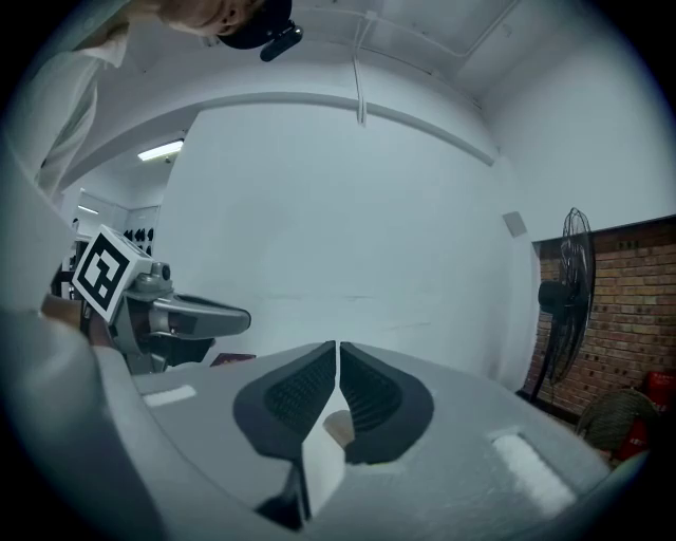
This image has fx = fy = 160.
Q1. Looking at this photo, what's the depth of the spot at pixel x=459, y=192? Answer in cm. Just the number.
A1. 81.5

Q2. For this image, determine the depth of the spot at pixel x=327, y=268. Answer in cm. Just the number.
A2. 64.3

Q3. the depth at the spot at pixel x=335, y=288? Answer in cm. Just the number.
A3. 64.4

Q4. Does the spot at pixel x=275, y=144 sit beyond the 40 centimeters mark from the camera? (yes/no)
A4. Yes.

Q5. the depth at the spot at pixel x=337, y=232? Answer in cm. Just the number.
A5. 65.8

